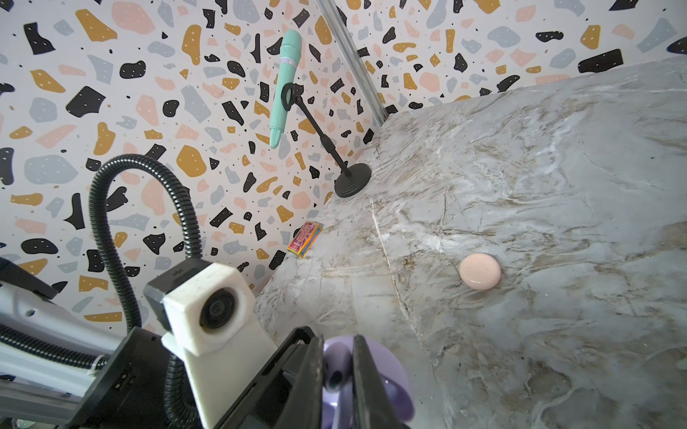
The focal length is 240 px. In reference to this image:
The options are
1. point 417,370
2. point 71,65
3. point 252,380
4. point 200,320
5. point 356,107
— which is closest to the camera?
point 200,320

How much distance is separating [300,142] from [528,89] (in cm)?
55.9

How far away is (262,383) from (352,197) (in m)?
0.519

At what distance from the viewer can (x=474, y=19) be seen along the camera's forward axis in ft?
1.706

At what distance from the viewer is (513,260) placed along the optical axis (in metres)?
0.328

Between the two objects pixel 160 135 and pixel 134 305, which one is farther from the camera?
pixel 160 135

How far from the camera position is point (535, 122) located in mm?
452

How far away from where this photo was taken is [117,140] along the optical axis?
475 mm

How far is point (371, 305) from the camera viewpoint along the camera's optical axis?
0.407 meters

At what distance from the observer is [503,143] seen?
18.32 inches

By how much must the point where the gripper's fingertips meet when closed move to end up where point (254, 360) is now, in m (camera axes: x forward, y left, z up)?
(0.062, 0.053, -0.040)

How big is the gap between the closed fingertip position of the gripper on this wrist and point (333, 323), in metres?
0.360

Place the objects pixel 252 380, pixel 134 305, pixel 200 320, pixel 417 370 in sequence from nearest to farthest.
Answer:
1. pixel 200 320
2. pixel 252 380
3. pixel 134 305
4. pixel 417 370

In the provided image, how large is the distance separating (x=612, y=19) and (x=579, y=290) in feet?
1.499

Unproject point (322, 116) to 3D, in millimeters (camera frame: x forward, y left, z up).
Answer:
(742, 48, 275)

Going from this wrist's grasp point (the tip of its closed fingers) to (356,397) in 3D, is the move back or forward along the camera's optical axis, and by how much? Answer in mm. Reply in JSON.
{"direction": "back", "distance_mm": 23}

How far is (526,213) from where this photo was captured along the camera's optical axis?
35.7 cm

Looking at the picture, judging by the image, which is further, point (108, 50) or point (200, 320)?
point (108, 50)

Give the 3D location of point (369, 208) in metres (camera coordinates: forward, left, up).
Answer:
(0.575, -0.073, 0.008)

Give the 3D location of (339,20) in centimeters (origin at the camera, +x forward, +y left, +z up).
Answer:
(70.1, -0.4, 52.3)

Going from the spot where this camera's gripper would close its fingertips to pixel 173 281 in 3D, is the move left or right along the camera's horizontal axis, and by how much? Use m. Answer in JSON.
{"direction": "left", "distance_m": 0.085}

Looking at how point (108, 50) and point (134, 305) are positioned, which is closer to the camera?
point (134, 305)

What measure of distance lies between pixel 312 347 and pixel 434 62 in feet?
2.424

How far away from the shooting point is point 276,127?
50.7cm

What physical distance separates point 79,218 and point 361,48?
0.788 meters

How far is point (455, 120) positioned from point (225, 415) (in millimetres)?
663

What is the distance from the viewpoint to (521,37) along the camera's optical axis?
49.6 cm
